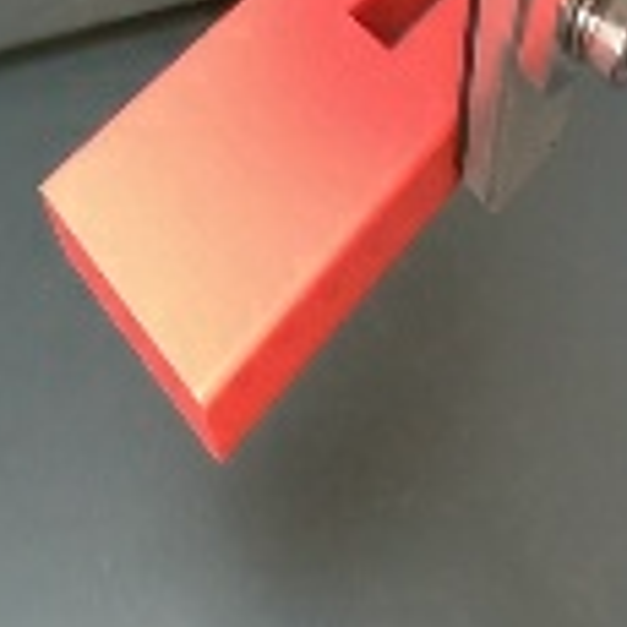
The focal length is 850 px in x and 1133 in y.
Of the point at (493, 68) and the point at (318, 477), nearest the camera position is the point at (493, 68).
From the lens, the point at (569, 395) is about 24 cm away.
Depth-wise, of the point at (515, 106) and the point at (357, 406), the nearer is the point at (515, 106).
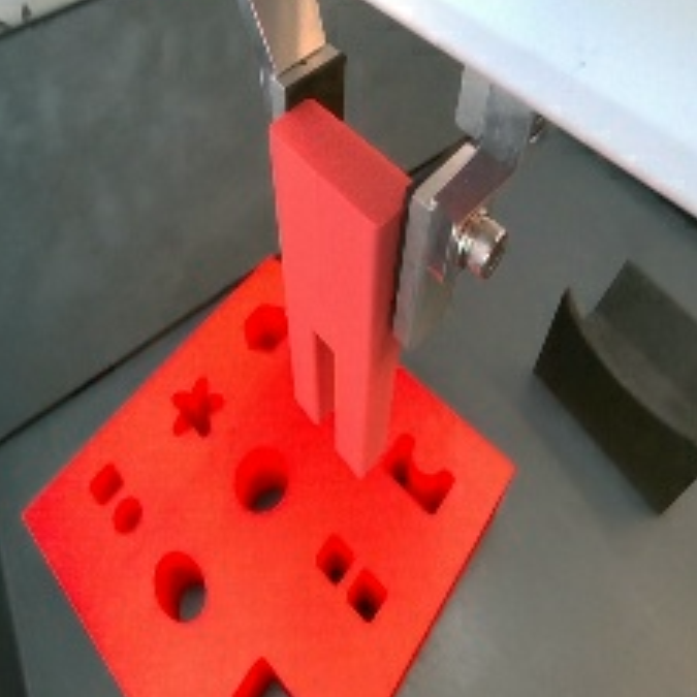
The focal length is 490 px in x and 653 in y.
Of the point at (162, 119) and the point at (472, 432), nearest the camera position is the point at (472, 432).
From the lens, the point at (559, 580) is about 33 cm away.
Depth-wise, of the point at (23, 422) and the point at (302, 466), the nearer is the point at (302, 466).
